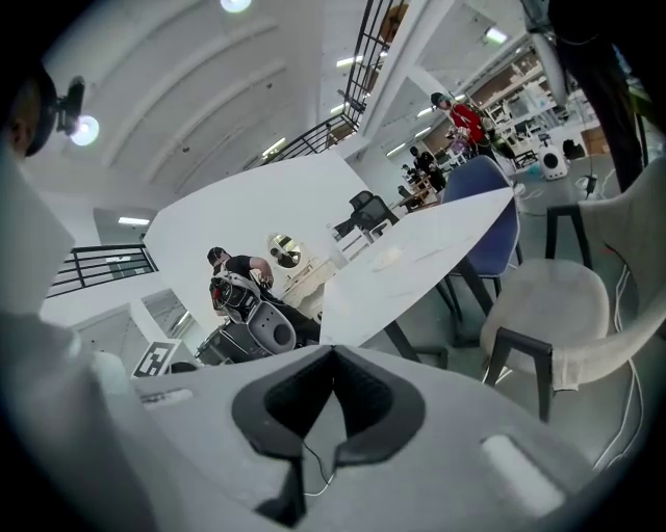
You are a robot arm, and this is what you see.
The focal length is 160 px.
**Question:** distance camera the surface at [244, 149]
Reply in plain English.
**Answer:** The estimated depth of the surface at [244, 149] from the camera is 4.78 m.

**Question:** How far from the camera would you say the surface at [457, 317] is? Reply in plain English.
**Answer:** The camera sees the surface at [457, 317] at a depth of 0.86 m.

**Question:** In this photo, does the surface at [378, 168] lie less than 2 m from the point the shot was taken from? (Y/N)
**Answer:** N.

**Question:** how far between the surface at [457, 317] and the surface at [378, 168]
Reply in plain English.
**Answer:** The Euclidean distance from the surface at [457, 317] to the surface at [378, 168] measures 5.36 m.

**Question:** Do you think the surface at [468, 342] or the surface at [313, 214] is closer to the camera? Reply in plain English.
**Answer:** Weighing the surface at [468, 342] against the surface at [313, 214] for camera distance, the nearer is the surface at [468, 342].

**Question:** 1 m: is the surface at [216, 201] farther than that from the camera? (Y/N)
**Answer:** Y.

